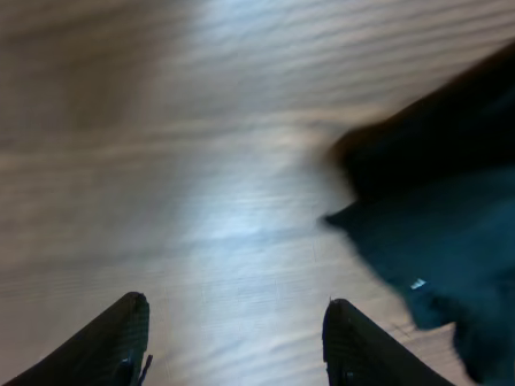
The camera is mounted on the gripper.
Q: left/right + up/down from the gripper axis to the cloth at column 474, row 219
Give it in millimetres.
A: The gripper should go 145 mm to the right and 50 mm down.
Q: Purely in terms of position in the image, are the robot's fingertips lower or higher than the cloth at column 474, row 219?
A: The robot's fingertips are lower in the image.
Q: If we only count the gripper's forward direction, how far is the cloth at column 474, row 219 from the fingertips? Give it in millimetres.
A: Approximately 124 mm.
